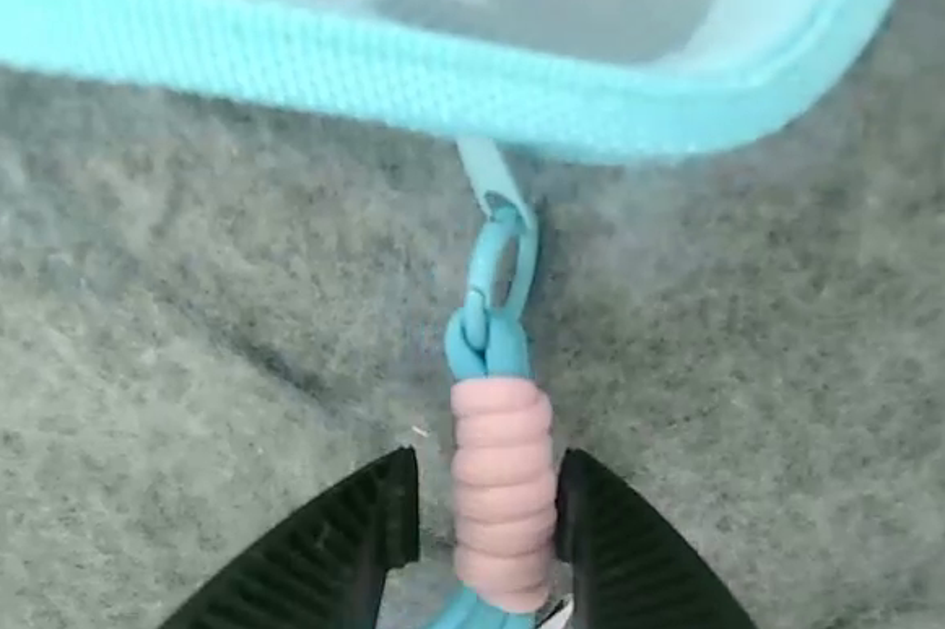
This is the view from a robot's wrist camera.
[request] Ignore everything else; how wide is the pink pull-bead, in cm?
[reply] 1.6 centimetres
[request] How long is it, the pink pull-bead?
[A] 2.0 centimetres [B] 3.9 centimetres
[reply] [B]
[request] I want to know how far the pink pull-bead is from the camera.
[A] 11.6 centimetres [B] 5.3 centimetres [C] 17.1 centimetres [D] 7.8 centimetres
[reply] [A]
